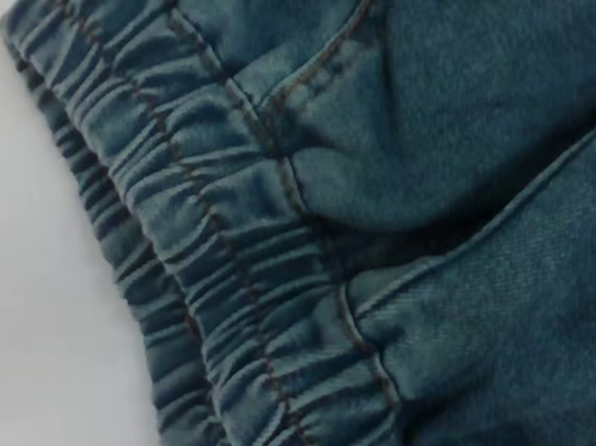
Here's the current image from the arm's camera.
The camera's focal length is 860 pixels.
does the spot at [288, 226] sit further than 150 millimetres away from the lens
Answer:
yes
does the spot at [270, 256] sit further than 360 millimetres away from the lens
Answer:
no
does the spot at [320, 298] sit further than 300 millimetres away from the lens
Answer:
no
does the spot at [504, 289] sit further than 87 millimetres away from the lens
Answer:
yes
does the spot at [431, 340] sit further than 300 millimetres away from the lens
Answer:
no
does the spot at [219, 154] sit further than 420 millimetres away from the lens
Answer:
no
